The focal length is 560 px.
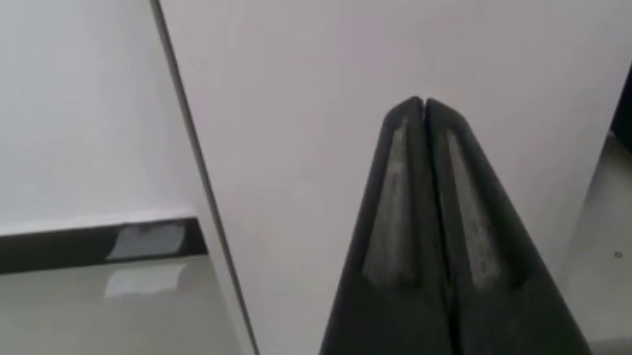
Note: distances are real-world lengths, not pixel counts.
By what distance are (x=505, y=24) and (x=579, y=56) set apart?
0.045 metres

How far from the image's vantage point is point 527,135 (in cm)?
29.4

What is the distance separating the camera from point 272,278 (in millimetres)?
380

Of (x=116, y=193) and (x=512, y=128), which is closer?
(x=512, y=128)

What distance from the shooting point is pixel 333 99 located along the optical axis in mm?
271

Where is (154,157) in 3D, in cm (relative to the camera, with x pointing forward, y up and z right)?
(61.2, 2.2, -16.7)

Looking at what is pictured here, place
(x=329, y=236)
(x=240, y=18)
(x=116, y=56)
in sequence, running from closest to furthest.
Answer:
(x=240, y=18) < (x=329, y=236) < (x=116, y=56)

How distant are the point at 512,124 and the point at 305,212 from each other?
0.418ft

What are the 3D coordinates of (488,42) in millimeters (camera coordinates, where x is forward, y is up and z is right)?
(248, 62, 79)

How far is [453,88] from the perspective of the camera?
0.267m

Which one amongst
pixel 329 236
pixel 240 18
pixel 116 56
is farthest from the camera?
pixel 116 56

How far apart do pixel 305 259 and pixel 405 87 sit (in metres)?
0.147

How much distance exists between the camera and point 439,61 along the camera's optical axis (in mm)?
255

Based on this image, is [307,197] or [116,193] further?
[116,193]

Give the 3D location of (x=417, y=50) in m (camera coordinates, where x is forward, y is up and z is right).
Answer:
(0.251, 0.058, 0.047)

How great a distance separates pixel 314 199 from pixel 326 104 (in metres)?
0.070

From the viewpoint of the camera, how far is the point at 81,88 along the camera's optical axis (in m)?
0.541

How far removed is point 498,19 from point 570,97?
0.068 m

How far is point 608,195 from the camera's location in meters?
0.563

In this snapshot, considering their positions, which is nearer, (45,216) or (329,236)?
(329,236)

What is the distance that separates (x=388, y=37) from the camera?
246mm

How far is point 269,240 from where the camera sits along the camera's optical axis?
351mm

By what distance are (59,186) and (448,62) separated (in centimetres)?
51.1
